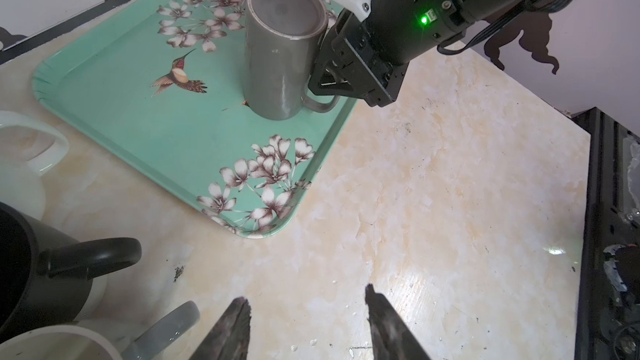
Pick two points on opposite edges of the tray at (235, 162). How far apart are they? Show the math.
Real size ≈ 30.9 cm
Opposite edges: (99, 24), (317, 171)
Size in the image = √((317 - 99)² + (171 - 24)²) = 263 px
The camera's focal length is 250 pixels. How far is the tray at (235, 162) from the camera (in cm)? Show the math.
Depth = focal length × real size / size in the image = 250 × 30.9 / 263 = 29.4 cm
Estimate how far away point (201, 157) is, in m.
0.275
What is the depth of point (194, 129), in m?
0.285
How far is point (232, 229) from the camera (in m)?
0.238
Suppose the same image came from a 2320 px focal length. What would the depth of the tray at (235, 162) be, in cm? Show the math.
Depth = focal length × real size / size in the image = 2320 × 30.9 / 263 = 272.6 cm
